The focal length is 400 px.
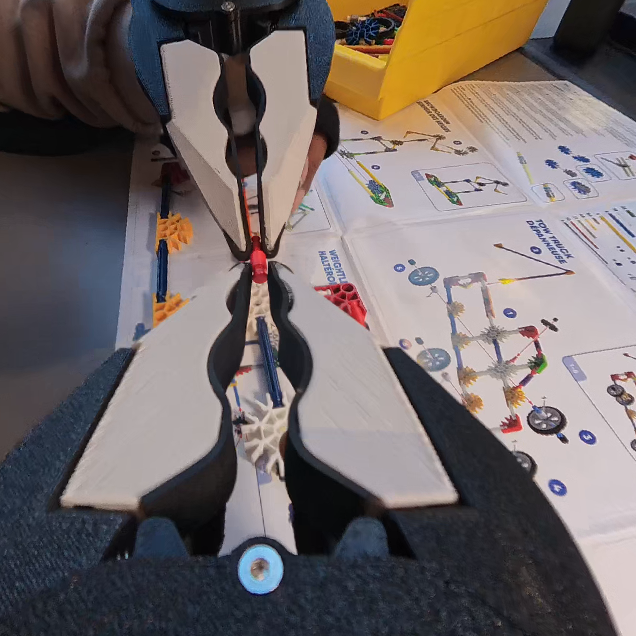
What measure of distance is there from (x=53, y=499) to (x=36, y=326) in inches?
7.51

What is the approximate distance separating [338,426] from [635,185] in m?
0.354

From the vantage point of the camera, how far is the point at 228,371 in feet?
0.328

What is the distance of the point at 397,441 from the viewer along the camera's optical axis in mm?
76

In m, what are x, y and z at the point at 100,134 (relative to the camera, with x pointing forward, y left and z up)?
(0.316, 0.188, 0.156)

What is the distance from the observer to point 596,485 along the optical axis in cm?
18.9

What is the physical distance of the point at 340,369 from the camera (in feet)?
0.298

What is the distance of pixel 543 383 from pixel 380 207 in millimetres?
149

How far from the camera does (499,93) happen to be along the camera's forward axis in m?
0.408

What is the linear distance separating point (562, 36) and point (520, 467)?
588mm

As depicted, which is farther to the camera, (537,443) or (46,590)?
(537,443)

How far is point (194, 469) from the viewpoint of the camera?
66 millimetres

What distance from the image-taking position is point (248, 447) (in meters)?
0.178

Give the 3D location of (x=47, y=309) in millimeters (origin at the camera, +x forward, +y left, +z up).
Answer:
(215, 159, 5)

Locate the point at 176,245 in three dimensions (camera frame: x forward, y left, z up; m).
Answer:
(0.252, 0.095, 0.048)

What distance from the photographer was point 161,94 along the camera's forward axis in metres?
0.159

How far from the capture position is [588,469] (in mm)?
193

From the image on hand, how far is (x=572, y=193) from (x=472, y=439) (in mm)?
306
